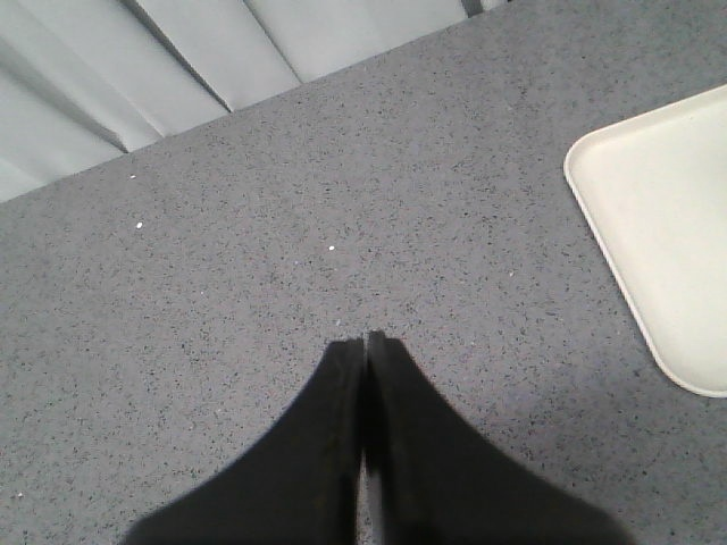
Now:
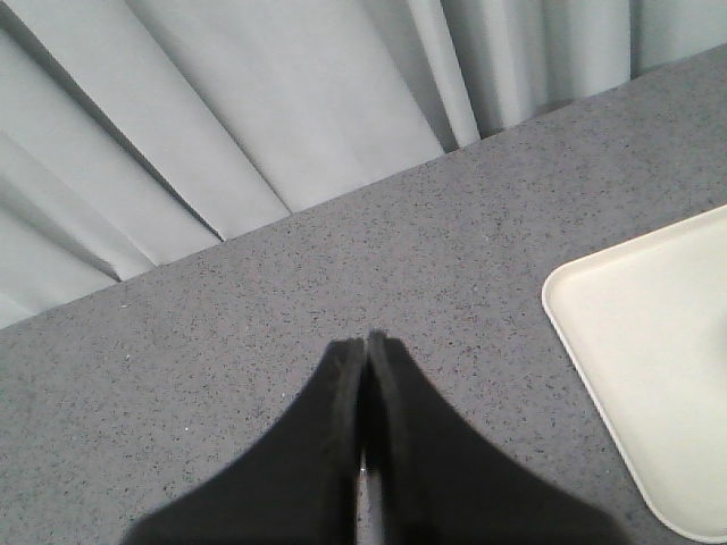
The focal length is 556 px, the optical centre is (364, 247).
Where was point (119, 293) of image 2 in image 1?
[127, 164]
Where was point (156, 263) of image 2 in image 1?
[163, 134]
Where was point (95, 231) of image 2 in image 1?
[99, 96]
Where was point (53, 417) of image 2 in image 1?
[70, 282]
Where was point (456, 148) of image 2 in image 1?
[480, 11]
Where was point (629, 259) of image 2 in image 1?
[659, 127]
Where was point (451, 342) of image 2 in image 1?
[467, 212]
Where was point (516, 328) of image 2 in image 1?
[534, 198]
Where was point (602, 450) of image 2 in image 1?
[615, 313]
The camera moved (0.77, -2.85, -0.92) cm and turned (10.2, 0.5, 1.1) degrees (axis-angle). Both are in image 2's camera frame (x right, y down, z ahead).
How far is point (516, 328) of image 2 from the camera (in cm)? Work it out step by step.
In image 1: (534, 198)
Lens distortion: small
Without the rotation = (534, 198) rotated by (-10.2, -0.5, -1.1) degrees = (529, 294)
Parallax in y = 294 − 328 = -34 px
Pixels from centre = 294 − 247 = 47 px
Depth = (focal length × move down − pixels from centre × move ahead) ÷ parallax = (556 × (-2.85) − 47 × (-0.92)) ÷ (-34) = (-1584.6 − (-43.24)) ÷ (-34) = -1541.36 ÷ (-34) = 45.3 cm
